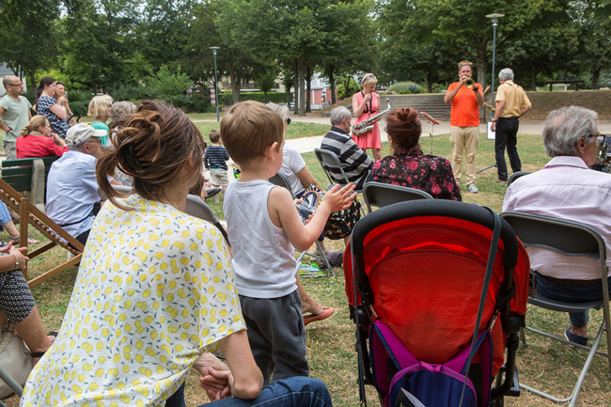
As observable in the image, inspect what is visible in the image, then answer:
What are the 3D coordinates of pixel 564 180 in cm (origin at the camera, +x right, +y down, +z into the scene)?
(145, -13, 259)

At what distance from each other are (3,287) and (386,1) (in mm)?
30536

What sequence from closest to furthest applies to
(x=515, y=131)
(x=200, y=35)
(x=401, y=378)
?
(x=401, y=378), (x=515, y=131), (x=200, y=35)

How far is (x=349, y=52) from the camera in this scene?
32.6 m

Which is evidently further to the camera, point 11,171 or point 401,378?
point 11,171

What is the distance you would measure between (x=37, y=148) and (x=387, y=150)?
31.6 feet

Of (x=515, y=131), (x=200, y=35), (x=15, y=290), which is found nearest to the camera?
(x=15, y=290)

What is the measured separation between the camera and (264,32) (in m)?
32.3

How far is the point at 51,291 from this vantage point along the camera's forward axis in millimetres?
4195

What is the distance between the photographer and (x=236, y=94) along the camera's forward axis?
43531 mm

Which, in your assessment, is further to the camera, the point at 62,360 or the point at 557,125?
the point at 557,125

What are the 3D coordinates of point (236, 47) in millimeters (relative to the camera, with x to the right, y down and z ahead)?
(-6068, -13653, 40625)

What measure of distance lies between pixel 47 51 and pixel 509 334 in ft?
111

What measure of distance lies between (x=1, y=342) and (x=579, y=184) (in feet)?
10.7

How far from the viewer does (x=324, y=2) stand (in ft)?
107

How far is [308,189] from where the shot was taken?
170 inches

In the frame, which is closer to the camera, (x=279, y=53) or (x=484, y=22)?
(x=484, y=22)

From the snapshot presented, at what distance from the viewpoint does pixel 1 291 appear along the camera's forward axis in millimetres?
2602

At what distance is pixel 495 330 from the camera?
69.2 inches

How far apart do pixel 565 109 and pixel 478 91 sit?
5522 millimetres

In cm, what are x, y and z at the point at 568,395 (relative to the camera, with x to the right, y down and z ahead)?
(148, 108, 261)

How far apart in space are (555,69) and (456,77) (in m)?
8.97

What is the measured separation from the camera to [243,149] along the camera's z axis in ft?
6.77
